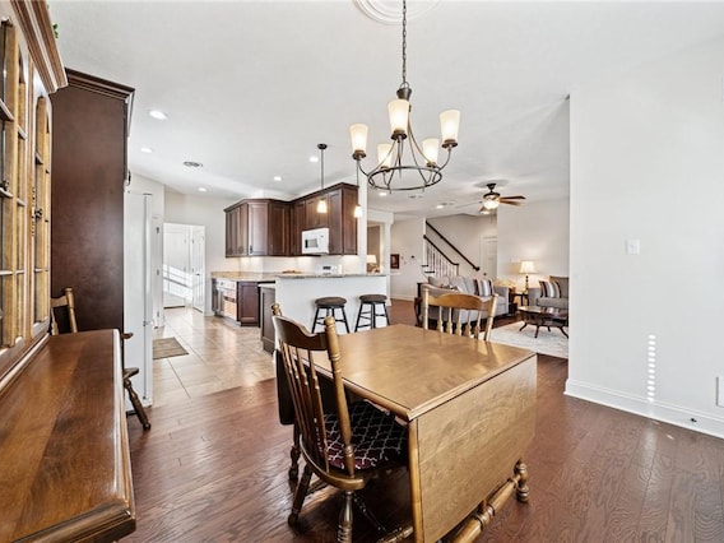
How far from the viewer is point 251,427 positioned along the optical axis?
2.22 meters

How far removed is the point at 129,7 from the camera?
1887 millimetres

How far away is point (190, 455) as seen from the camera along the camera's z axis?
6.16ft

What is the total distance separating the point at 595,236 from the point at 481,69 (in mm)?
1651

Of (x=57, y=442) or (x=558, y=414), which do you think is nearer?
(x=57, y=442)

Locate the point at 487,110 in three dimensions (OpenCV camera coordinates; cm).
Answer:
(124, -161, 326)

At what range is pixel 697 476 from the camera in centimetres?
178

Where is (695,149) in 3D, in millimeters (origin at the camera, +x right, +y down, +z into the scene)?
(2312, -846, 2306)

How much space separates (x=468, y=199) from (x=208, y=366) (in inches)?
248

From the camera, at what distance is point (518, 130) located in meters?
3.75

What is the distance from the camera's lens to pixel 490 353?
5.04 feet

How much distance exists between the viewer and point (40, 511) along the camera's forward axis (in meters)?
0.42

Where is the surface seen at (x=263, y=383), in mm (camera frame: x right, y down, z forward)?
(-940, 1055, 3049)

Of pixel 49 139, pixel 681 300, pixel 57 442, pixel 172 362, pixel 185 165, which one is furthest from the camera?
pixel 185 165

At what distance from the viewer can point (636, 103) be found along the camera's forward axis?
2.54 meters

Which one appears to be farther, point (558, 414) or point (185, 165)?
point (185, 165)

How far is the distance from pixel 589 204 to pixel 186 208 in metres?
7.17

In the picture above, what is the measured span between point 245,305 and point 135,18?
4441 millimetres

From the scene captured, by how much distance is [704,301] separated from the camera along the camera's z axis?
2.28 metres

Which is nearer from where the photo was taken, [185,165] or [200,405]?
[200,405]

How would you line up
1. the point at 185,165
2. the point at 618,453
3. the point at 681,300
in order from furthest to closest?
the point at 185,165 > the point at 681,300 > the point at 618,453

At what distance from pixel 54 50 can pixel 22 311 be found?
1.05m

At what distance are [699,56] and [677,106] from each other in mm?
319
